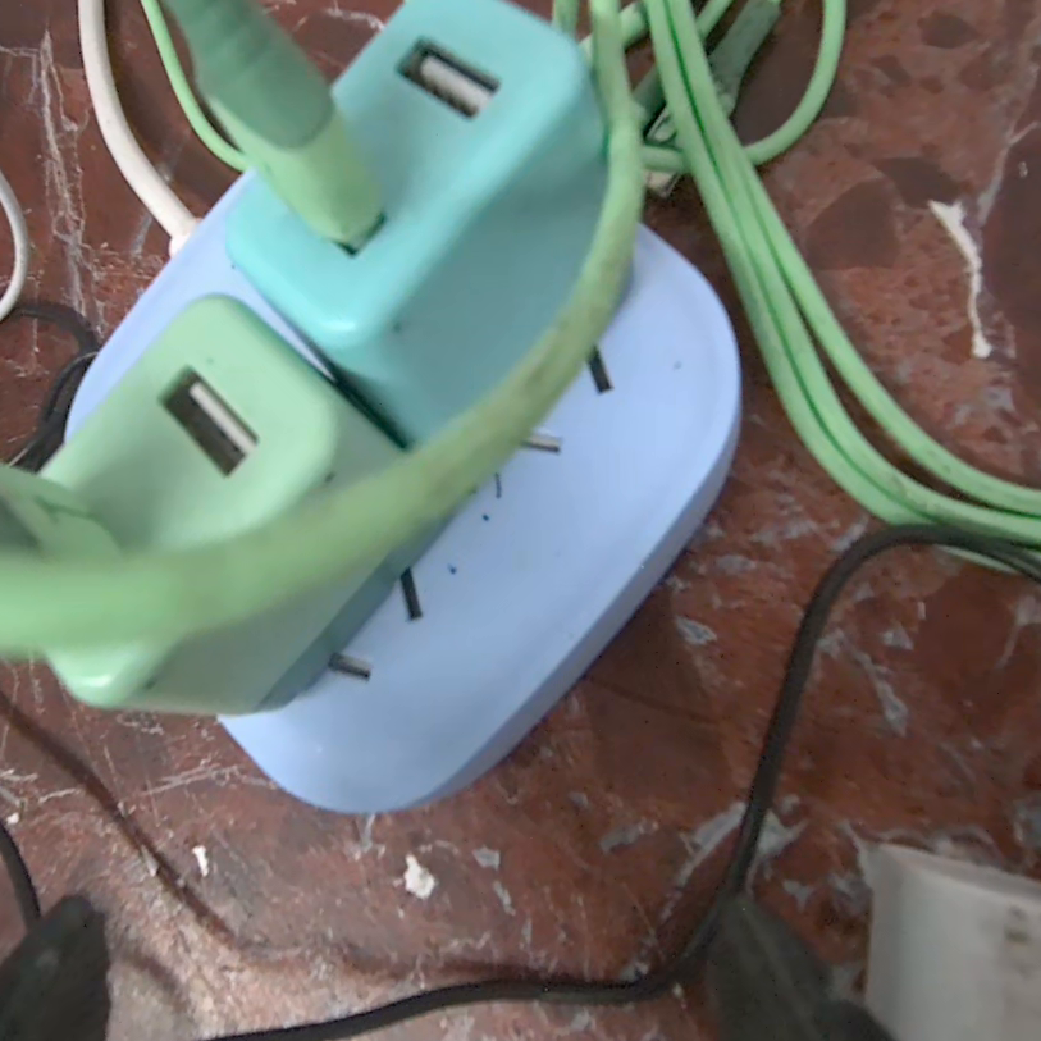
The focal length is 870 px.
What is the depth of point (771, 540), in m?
0.144
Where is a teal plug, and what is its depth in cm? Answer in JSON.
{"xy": [469, 104], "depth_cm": 9.2}
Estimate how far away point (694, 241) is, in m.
0.161
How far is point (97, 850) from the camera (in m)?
0.169
